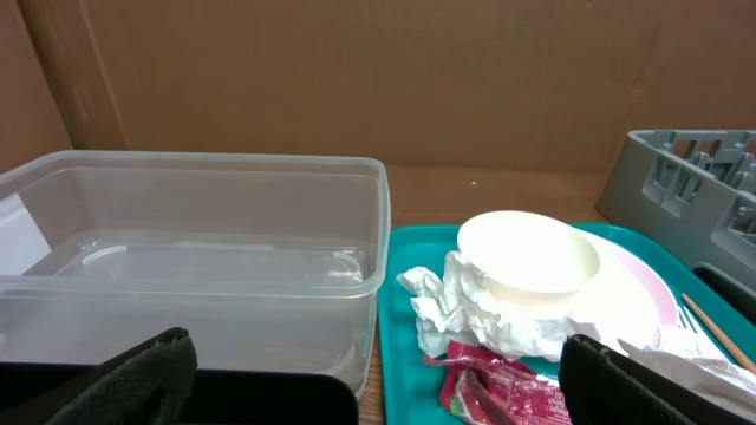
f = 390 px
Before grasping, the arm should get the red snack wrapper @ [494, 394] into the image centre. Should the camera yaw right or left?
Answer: right
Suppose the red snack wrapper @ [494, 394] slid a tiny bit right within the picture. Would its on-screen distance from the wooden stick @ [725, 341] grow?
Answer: no
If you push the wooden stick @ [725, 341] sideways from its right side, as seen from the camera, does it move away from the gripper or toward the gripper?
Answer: toward the gripper
